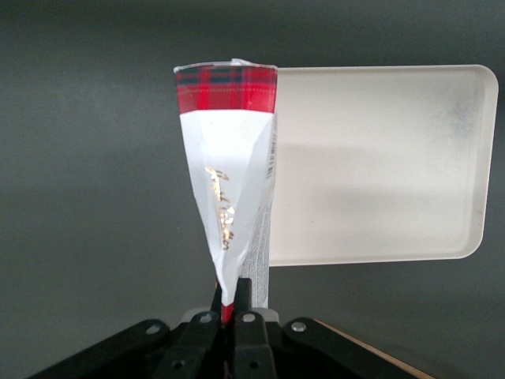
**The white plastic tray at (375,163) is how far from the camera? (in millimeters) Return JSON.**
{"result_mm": 418}

